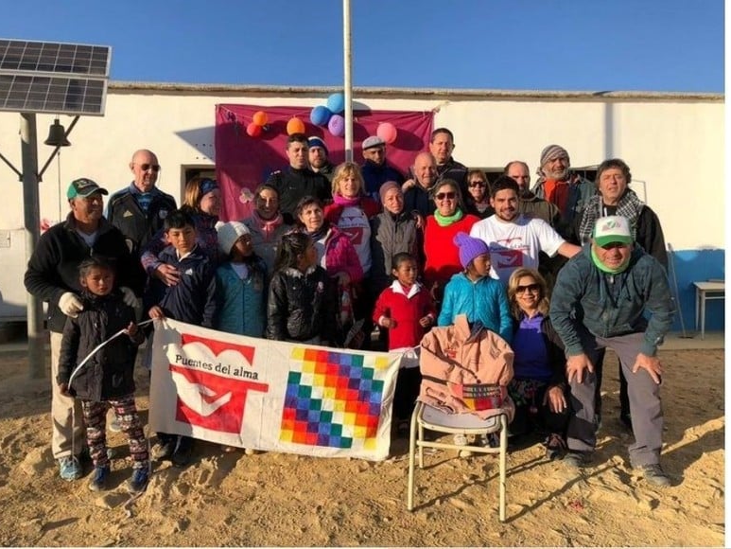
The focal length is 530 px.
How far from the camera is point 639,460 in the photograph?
3575 mm

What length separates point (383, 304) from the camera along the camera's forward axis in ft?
12.8

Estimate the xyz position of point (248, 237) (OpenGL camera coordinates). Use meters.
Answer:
(-0.81, 0.26, -3.65)

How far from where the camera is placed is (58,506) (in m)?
3.16

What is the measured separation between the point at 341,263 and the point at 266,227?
2.06ft

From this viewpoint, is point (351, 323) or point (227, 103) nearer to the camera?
point (351, 323)

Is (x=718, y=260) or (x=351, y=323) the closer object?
(x=351, y=323)

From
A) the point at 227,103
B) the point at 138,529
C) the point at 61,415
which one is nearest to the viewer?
the point at 138,529

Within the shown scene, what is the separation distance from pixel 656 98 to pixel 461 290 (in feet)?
21.9

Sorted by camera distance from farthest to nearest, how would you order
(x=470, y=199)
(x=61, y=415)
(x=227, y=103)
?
1. (x=227, y=103)
2. (x=470, y=199)
3. (x=61, y=415)

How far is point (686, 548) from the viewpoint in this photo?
283 centimetres

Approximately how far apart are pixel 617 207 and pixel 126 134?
6.58 meters

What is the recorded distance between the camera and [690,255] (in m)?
8.63

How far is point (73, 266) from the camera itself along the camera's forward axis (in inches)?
131

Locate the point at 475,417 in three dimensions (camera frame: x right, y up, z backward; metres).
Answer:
(0.67, -0.88, -3.27)

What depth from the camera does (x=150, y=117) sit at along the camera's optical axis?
7.61 metres

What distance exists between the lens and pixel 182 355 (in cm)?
356

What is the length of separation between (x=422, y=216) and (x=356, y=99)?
3.92m

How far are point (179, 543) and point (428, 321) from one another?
2.09 meters

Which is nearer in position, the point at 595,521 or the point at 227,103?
the point at 595,521

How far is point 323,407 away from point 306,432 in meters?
0.21

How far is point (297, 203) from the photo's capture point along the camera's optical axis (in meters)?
4.55

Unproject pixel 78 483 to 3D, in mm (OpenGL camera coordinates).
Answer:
(-1846, -1343, -3410)
